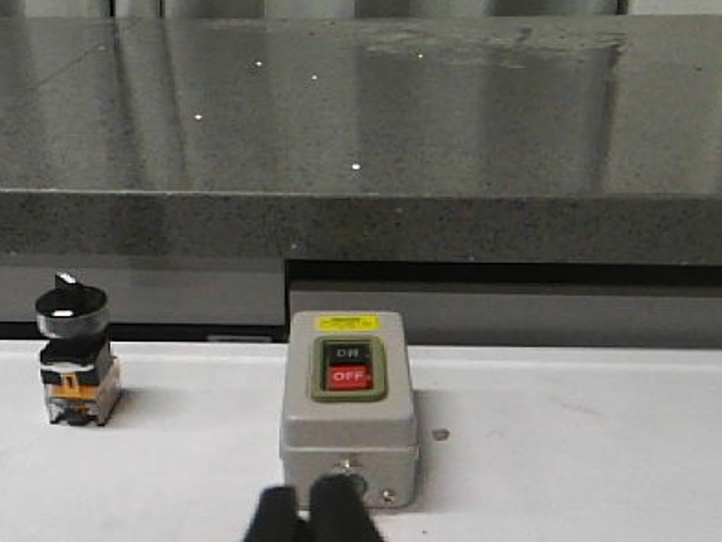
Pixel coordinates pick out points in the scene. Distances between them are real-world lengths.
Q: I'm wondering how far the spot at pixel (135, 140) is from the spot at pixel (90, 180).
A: 85 millimetres.
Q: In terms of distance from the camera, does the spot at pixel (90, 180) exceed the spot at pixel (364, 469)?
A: Yes.
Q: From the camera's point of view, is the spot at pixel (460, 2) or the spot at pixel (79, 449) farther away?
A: The spot at pixel (460, 2).
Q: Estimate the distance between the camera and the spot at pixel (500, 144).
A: 584 millimetres.
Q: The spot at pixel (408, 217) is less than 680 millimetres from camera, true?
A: Yes.
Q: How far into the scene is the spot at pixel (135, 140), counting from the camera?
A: 587 millimetres.
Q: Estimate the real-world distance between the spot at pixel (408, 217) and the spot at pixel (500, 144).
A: 120 millimetres.
